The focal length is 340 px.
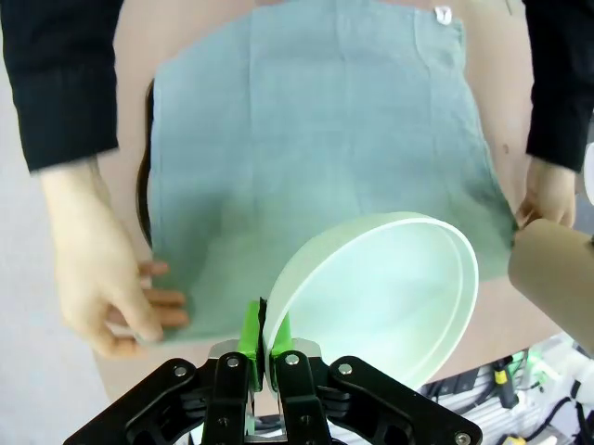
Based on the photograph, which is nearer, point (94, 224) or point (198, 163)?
point (94, 224)

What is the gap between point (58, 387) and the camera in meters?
0.376

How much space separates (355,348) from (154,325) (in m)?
0.156

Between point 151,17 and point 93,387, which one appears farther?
point 93,387

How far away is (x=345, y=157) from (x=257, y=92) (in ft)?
0.412

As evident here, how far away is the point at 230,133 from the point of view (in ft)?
1.185

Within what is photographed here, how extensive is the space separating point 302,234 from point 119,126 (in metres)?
0.247

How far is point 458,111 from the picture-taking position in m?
0.381

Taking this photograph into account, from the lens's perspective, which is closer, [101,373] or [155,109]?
[155,109]

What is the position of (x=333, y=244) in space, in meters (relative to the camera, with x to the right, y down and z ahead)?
(0.017, 0.006, 0.131)

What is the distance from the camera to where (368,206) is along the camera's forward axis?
15.07 inches

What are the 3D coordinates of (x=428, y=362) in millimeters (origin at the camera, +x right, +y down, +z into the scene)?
(82, 78, 177)

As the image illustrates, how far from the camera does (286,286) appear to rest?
131 mm

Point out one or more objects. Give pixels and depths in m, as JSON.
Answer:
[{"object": "mat", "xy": [316, 139], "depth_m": 0.376}]

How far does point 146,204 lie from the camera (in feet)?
1.130

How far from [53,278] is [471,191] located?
54.7cm

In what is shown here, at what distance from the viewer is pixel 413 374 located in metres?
0.177

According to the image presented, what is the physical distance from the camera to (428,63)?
1.228 feet
